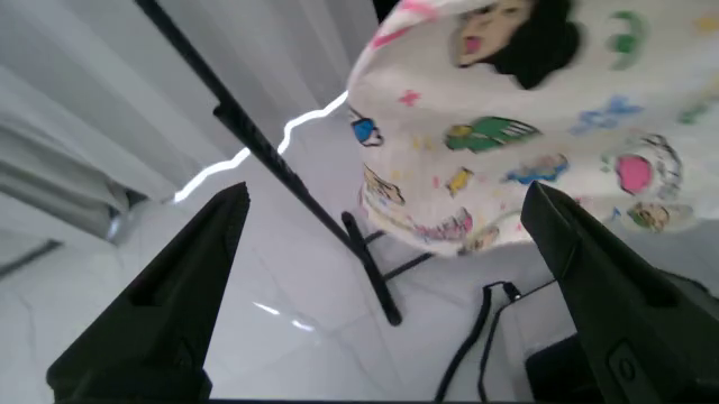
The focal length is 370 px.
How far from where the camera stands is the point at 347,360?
1.026 m

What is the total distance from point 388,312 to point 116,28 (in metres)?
1.110

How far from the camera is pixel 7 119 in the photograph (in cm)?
108.5

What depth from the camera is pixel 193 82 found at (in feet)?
3.981

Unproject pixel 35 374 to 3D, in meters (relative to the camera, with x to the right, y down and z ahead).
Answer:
(-1.214, 0.639, 1.349)

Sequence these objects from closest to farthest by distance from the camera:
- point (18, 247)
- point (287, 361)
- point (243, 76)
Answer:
point (287, 361) → point (243, 76) → point (18, 247)

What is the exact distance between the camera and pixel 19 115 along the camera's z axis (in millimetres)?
1069

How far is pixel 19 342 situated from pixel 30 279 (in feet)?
0.913

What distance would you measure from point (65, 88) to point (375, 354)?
1.202 meters

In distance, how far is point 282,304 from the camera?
117.0 centimetres

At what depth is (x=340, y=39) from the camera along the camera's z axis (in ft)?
4.157

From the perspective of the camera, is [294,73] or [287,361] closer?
[287,361]

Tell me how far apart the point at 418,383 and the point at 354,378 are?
0.176 m

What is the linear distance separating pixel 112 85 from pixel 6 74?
9.57 inches

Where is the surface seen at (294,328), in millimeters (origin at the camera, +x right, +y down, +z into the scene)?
(-195, 382, 1117)

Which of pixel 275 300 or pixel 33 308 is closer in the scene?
pixel 275 300

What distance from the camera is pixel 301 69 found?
134.7 centimetres

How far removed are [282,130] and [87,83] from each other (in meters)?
0.664

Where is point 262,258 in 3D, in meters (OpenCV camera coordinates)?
(-0.337, 0.191, 1.277)

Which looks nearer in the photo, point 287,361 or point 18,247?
point 287,361

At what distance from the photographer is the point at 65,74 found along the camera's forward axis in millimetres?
1050

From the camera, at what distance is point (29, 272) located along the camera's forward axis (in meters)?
1.616

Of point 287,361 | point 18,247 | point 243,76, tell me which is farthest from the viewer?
point 18,247
